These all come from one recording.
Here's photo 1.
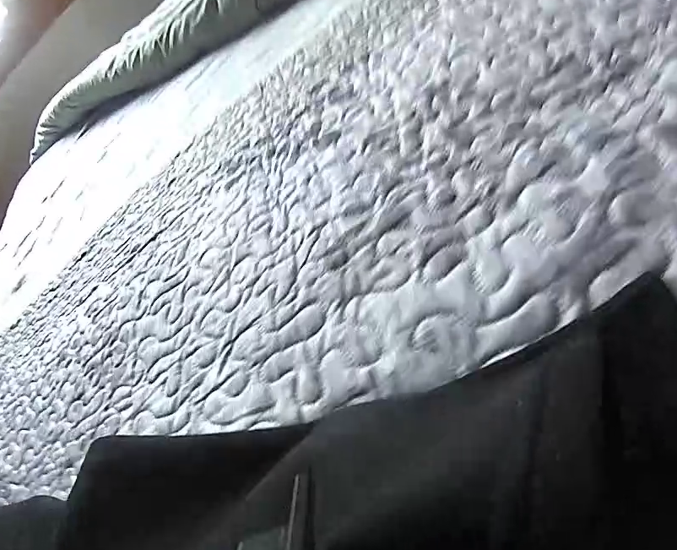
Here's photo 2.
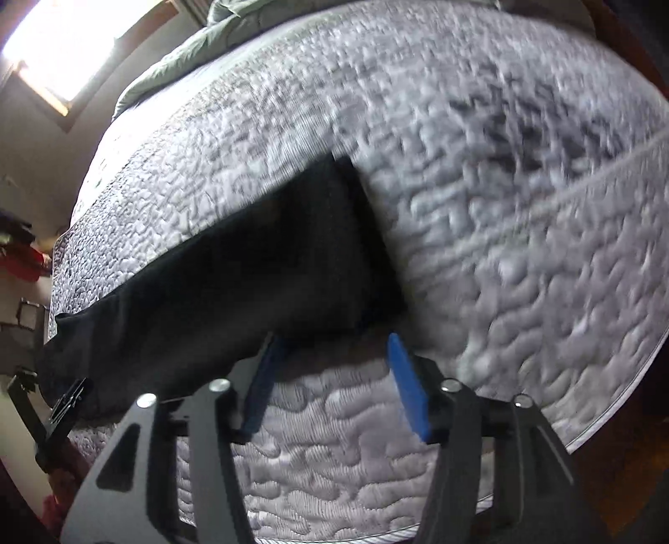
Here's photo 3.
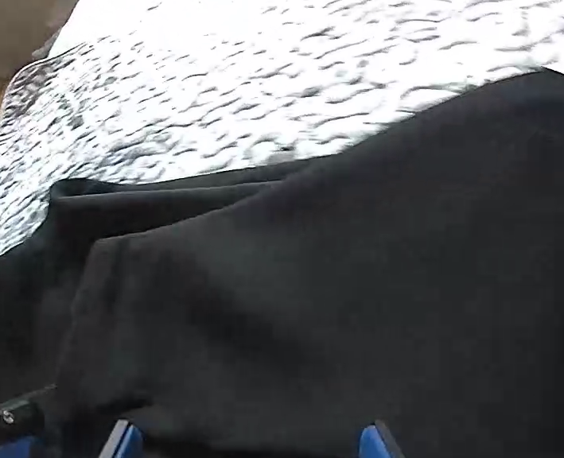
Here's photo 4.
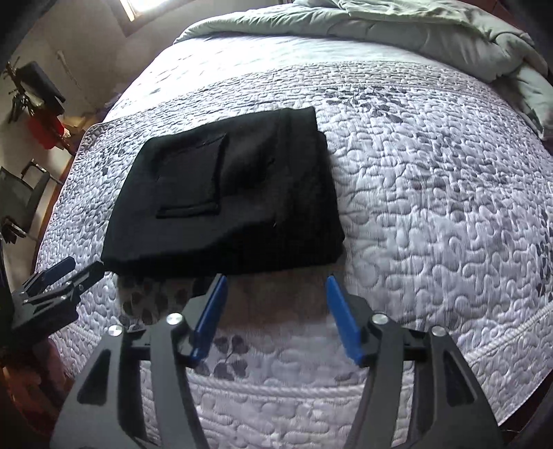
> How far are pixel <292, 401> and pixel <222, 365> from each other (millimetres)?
Straight line: 79 mm.
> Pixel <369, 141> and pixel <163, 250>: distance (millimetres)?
Best guess: 279 mm.
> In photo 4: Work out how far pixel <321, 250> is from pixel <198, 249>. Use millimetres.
Straight line: 108 mm.
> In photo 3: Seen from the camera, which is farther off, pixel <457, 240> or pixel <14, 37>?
Pixel <14, 37> is the more distant one.
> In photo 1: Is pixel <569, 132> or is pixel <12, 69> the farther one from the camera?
It's pixel <12, 69>.
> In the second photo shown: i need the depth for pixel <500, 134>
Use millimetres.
About 126 mm from the camera.
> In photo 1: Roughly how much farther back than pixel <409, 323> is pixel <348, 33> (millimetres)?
264 mm behind.
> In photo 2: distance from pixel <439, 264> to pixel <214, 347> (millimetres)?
Just about 148 mm.
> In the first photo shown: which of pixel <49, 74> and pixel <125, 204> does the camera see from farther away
I think pixel <49, 74>.
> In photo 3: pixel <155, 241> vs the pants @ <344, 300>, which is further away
That would be pixel <155, 241>.
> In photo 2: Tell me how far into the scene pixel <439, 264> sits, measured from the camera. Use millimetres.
128 mm.
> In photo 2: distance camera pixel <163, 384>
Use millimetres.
Approximately 162 mm.
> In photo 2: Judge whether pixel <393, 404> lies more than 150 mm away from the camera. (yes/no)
No
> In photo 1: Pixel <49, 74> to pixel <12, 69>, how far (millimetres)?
I'd say 178 mm.
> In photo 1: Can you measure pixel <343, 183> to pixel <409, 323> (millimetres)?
118 mm
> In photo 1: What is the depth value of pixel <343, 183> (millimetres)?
About 295 mm from the camera.
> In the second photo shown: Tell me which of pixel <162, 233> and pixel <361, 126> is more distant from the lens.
Pixel <162, 233> sits farther back.
